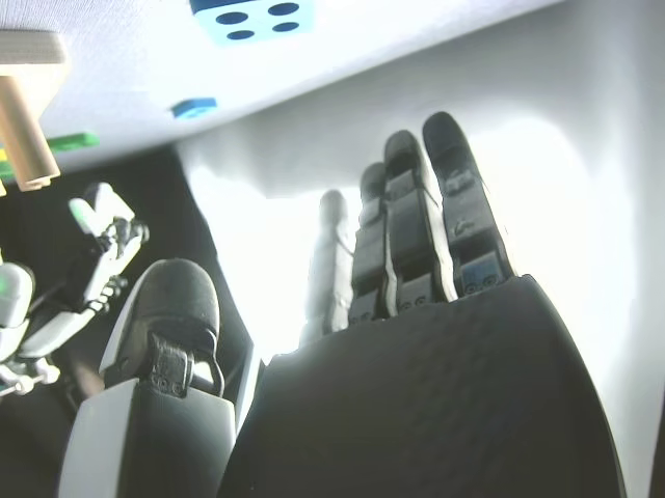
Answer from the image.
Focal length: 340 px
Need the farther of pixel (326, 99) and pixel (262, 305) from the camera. pixel (262, 305)
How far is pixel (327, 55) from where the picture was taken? approximately 238 mm
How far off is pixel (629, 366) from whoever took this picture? approximately 319 mm
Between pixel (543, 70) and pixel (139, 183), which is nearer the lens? pixel (543, 70)
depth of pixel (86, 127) approximately 277 mm
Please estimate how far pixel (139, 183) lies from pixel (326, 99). approximately 466 mm
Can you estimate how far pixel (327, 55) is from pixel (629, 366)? approximately 377 mm
